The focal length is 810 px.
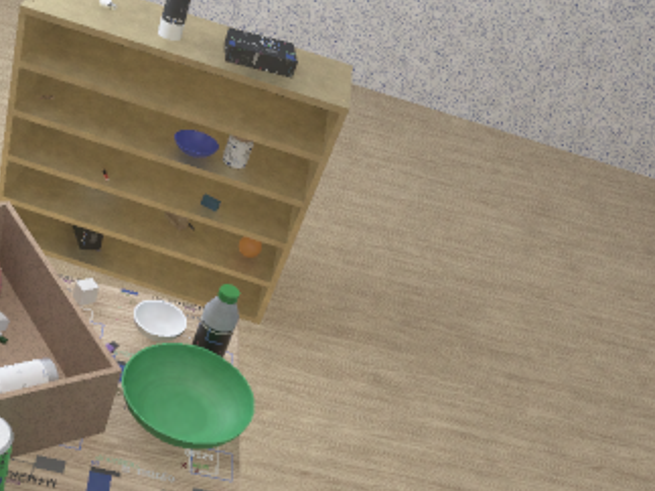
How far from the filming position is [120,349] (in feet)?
3.880

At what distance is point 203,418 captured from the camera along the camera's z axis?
1.127 meters

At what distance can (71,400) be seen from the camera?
37.62 inches

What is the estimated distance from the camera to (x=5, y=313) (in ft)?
3.769

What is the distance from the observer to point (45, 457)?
97.1cm

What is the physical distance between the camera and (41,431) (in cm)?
95.4

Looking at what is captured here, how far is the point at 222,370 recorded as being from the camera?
3.851ft

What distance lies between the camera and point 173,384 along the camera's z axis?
1.156 m
